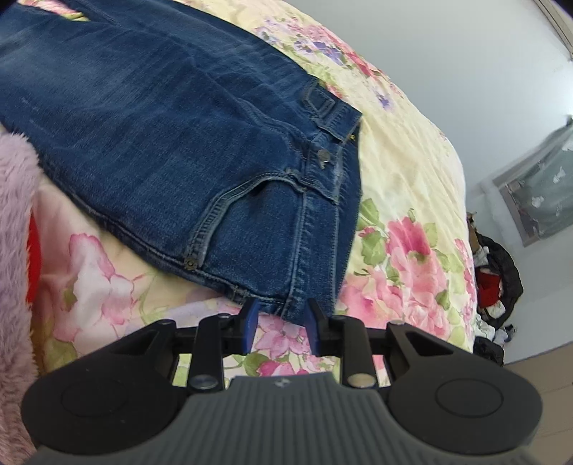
What distance separates the spot at pixel (143,82) from the camera (cm)? Round it.
21

how much deeper in the frame is the spot at pixel (376,74) than the spot at pixel (187,121)
[cm] Round it.
48

The spot at pixel (488,340) farther than the spot at pixel (152,104) by (cm)? Round it.
94

how far apart the spot at pixel (268,65) and the spot at pixel (376,74)
[cm] Round it.
51

Of the spot at pixel (268,65) and the spot at pixel (295,296), which has the smaller depth?
spot at pixel (295,296)

What's the spatial distance between the spot at pixel (295,296) and the spot at pixel (488,340) (cm)? Round it.
163

Find the distance between the spot at pixel (152,104) and the spot at pixel (187,121). [cm] Round it.
4

